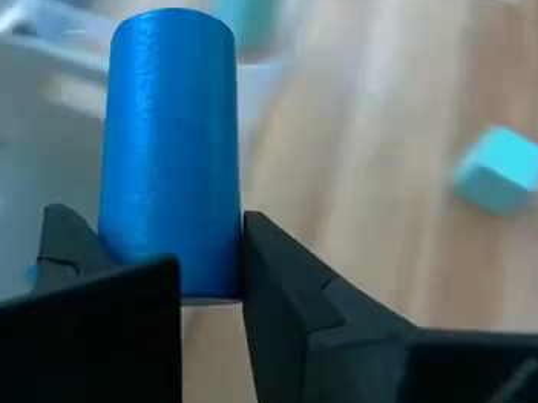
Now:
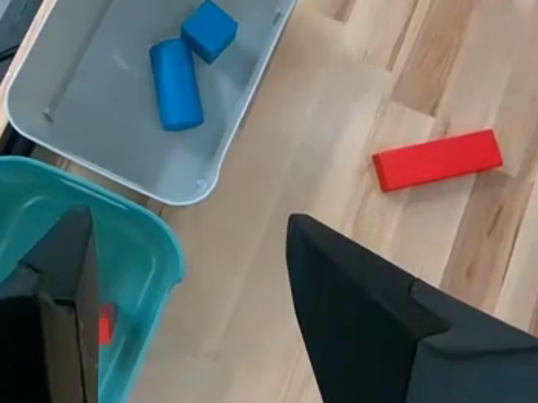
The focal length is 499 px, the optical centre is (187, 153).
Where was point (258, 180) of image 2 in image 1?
out of view
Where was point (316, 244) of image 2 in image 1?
on the gripper
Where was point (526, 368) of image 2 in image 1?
on the gripper
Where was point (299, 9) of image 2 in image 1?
hidden
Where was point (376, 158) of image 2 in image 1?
out of view
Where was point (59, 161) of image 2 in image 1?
out of view
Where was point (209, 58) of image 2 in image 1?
hidden
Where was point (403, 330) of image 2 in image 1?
on the gripper
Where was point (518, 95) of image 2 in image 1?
out of view
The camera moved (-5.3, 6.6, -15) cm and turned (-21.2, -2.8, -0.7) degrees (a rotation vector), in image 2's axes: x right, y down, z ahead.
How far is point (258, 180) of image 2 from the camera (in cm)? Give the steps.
In image 1: out of view, so can't triangulate
Depth ≈ 37.0 cm
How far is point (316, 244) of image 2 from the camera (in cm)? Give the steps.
In image 1: it moves with the camera, so can't triangulate
Depth ≈ 8.9 cm
